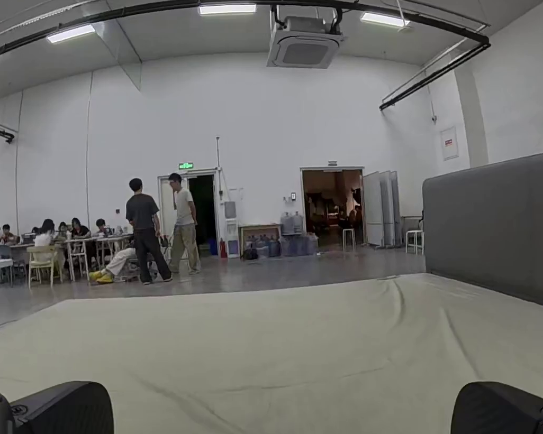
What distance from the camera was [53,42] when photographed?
4.780 meters

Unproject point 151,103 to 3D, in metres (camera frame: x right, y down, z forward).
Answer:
(-3.026, -2.895, 6.951)

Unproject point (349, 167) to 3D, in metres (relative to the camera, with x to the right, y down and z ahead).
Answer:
(1.968, -1.271, 7.465)

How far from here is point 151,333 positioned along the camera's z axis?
0.881 metres

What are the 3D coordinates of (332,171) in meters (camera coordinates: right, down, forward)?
(1.538, -1.175, 7.469)

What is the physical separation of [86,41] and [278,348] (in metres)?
7.819

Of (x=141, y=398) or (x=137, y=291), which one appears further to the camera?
(x=137, y=291)

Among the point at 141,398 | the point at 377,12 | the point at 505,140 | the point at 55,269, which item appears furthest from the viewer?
the point at 505,140

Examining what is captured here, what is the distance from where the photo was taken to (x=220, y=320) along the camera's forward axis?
0.998 meters

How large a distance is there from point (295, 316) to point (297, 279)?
3.295m

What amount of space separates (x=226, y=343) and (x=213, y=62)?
7833 millimetres

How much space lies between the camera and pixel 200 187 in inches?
289.76

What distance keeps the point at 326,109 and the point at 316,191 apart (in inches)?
85.10

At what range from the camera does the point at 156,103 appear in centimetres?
696.5

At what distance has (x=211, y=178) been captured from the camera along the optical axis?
23.875ft

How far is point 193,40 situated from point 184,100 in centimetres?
151.8

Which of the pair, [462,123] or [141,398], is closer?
[141,398]

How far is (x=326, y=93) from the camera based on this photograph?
743.1 cm

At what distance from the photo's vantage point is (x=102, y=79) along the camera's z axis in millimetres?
6783

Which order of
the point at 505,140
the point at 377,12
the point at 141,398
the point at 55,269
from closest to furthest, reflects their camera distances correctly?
the point at 141,398 < the point at 377,12 < the point at 55,269 < the point at 505,140

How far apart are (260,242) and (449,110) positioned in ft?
20.207

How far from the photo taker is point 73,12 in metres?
4.175

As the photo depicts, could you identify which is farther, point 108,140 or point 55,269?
point 108,140
